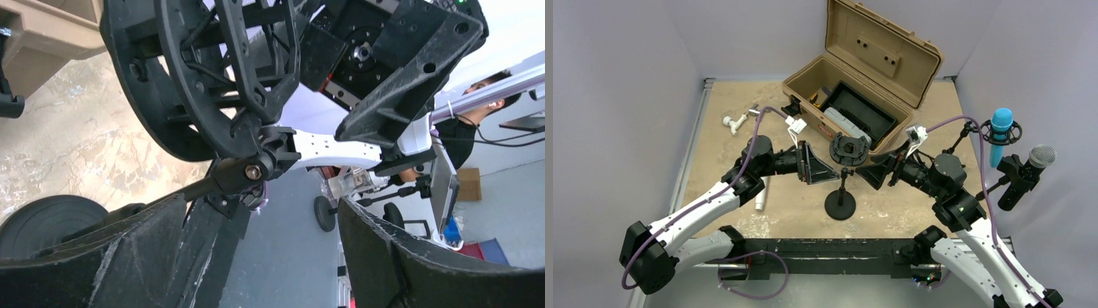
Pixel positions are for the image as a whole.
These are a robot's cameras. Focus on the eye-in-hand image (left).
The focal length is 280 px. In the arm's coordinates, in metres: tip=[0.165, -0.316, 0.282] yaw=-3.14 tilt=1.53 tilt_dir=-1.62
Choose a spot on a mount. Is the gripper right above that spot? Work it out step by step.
Mount: pixel (212, 83)
Going straight down, the gripper lands at: (58, 281)
Offset right in the image ≈ -0.062 m (measured in the arm's xy plane; from this camera angle, the point appears right of the landing spot)
Offset up in the image ≈ 0.013 m
Image right, in the arm's axes = (cos(yaw), sin(yaw)) = (cos(-3.14), sin(-3.14)) = (-1.000, -0.002)
Image up, in the arm's axes = (-sin(yaw), cos(yaw)) = (0.002, -1.000)
Move = offset right · image right + offset up · image up = -0.062 · (-1.000, -0.002) + 0.013 · (0.002, -1.000) = (0.062, -0.013) m
Target = tip + move = (0.165, -0.316) + (0.062, -0.013) = (0.227, -0.329) m
Length of the move = √(0.062² + (-0.013)²) = 0.063 m
Lined up (within 0.02 m)? 0.063 ≥ 0.02, so no
